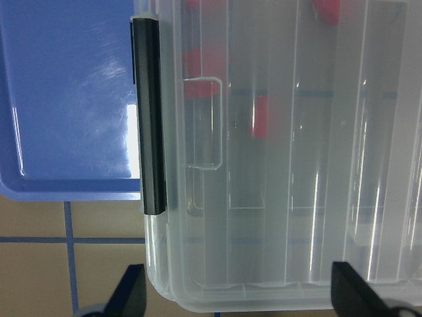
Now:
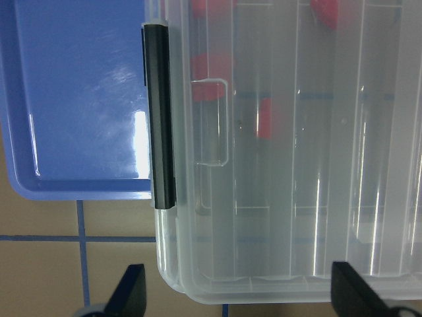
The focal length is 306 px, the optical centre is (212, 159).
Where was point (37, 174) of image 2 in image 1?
[22, 173]
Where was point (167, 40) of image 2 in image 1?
[157, 35]
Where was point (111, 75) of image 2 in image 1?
[99, 70]
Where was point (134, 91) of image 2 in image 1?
[124, 87]
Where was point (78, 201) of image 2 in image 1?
[65, 202]
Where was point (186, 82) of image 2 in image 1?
[177, 81]
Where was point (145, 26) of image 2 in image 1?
[134, 19]
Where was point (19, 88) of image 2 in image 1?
[1, 83]
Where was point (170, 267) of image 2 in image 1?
[160, 274]
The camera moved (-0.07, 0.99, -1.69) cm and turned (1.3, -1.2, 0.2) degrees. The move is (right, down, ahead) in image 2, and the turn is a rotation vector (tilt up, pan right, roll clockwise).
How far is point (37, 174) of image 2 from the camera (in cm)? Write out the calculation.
Match in image 1: (22, 173)
Lens distortion: small
Without the rotation = (22, 173) rotated by (-1.3, 1.2, -0.2) degrees = (31, 180)
Disparity in x = 31 - 37 = -6 px, too small to triangulate
Estimated depth ≈ 48.2 cm
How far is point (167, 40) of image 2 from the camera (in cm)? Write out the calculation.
Match in image 1: (157, 35)
Lens distortion: small
Without the rotation = (157, 35) rotated by (-1.3, 1.2, -0.2) degrees = (164, 44)
Disparity in y = 44 - 40 = 4 px, too small to triangulate
Estimated depth ≈ 28.4 cm
